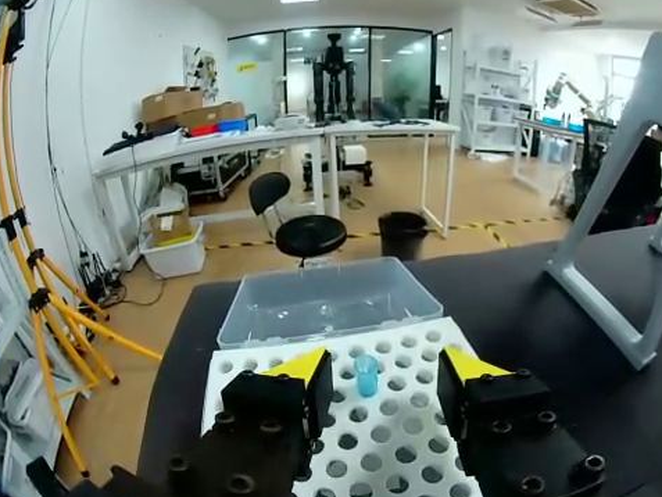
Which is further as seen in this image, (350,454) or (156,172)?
(156,172)

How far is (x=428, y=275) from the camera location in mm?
284

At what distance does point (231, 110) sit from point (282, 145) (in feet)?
5.46

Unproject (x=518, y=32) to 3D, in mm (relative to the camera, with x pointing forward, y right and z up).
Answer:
(3034, 2798, 3504)

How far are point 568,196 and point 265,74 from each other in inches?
205.88

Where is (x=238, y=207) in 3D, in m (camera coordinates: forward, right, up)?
(2.645, -0.876, 0.371)

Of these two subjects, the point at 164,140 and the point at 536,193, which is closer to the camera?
the point at 164,140

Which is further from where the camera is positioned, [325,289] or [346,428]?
[325,289]

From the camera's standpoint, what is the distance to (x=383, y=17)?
413.5 centimetres

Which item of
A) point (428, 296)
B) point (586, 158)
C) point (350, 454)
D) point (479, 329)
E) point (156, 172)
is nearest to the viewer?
point (350, 454)

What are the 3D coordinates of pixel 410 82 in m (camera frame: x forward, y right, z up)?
(4.894, 1.411, 3.213)

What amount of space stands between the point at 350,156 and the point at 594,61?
5.31 metres

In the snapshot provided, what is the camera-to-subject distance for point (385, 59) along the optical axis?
15.277 ft

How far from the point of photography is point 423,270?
0.29 meters

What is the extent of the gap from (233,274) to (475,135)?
3.90 metres

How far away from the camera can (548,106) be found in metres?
2.11

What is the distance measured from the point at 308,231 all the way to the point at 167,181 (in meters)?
2.00

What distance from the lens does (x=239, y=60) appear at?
4.57m

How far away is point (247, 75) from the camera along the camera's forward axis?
186.78 inches

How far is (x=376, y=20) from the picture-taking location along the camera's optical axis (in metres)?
4.18

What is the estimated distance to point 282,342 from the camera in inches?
5.61

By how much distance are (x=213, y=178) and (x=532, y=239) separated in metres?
2.85

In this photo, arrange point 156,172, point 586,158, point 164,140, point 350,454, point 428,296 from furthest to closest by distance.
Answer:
1. point 156,172
2. point 164,140
3. point 586,158
4. point 428,296
5. point 350,454
